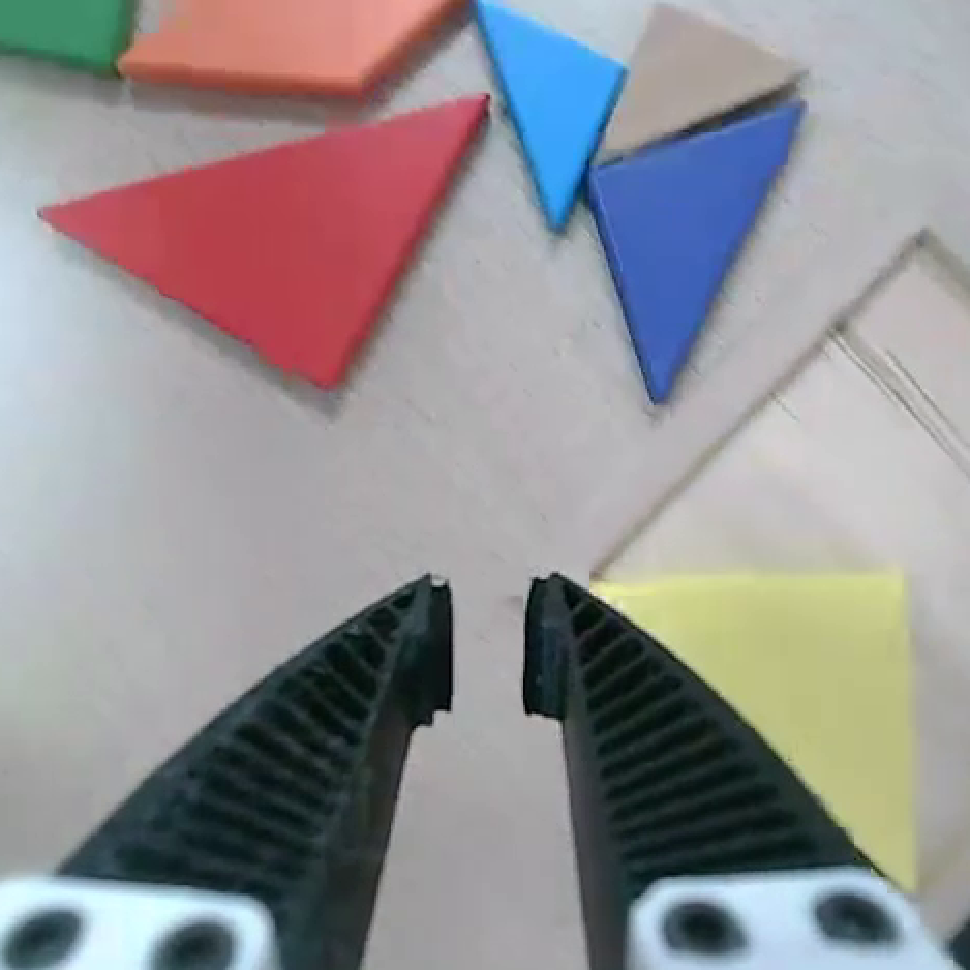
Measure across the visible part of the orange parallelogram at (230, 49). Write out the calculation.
Actual span ≈ 5.9 cm
Edges: (129, 49), (414, 49)
Span in pixels = 414 − 129 = 285 px
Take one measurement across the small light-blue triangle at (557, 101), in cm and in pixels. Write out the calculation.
Actual span ≈ 2.5 cm
Edges: (510, 118), (623, 78)
Span in pixels = √((623 − 510)² + (118 − 78)²) = 120 px
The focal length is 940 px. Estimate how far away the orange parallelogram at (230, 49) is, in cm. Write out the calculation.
Depth = focal length × actual span ÷ span in pixels = 940 × 5.9 ÷ 285 = 19.5 cm
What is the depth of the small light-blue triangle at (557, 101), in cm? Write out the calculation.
Depth = focal length × actual span ÷ span in pixels = 940 × 2.5 ÷ 120 = 19.6 cm
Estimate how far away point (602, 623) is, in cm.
12.1
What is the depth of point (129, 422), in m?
0.204
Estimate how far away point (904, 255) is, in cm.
20.2
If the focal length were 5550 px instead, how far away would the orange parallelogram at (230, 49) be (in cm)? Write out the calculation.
Depth = focal length × actual span ÷ span in pixels = 5550 × 5.9 ÷ 285 = 114.9 cm
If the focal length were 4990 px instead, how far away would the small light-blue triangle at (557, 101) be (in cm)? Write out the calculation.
Depth = focal length × actual span ÷ span in pixels = 4990 × 2.5 ÷ 120 = 104.0 cm
